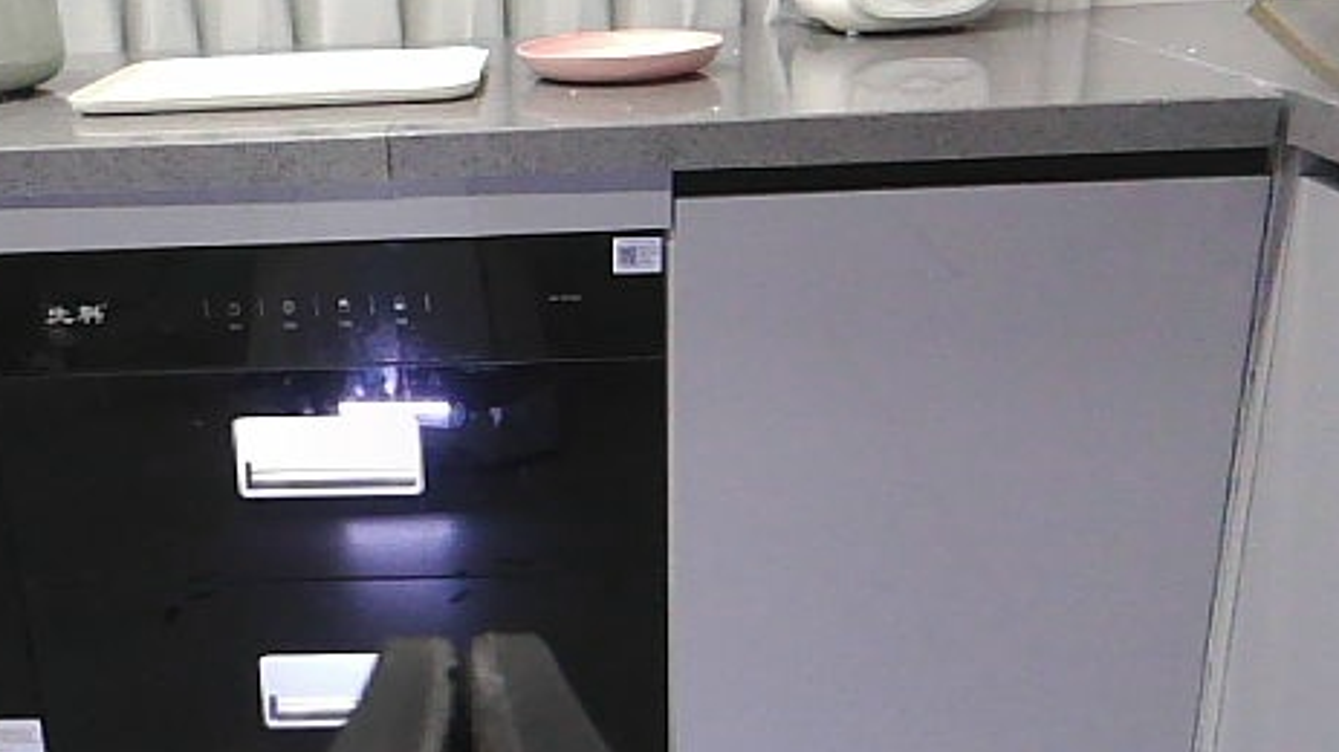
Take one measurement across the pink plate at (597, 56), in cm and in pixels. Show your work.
Actual size ≈ 18.3 cm
Edge pixels: (519, 56), (715, 56)
Apparent size = 715 - 519 = 196 px
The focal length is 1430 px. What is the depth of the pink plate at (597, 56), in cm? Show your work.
Distance = focal length * actual size / apparent size = 1430 * 18.3 / 196 = 133.5 cm
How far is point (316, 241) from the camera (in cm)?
118.5
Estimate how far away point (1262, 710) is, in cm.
118.0
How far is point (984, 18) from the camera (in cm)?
163.4
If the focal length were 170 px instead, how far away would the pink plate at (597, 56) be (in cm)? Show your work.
Distance = focal length * actual size / apparent size = 170 * 18.3 / 196 = 15.9 cm
